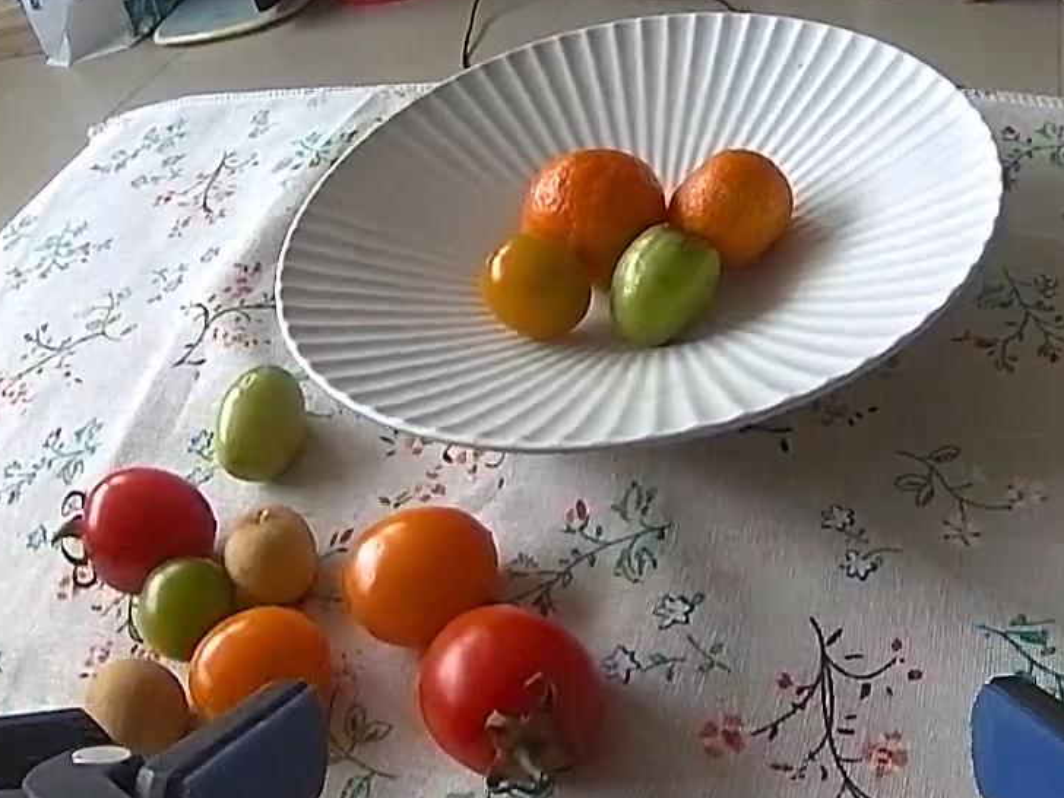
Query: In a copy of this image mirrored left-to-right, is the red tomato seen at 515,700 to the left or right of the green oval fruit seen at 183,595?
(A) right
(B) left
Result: (B) left
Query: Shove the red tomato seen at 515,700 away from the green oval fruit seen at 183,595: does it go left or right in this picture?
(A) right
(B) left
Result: (A) right
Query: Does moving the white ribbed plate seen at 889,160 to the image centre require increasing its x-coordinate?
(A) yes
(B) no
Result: (B) no
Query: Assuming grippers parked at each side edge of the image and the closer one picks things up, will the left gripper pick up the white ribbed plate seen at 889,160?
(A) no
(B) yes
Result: (A) no
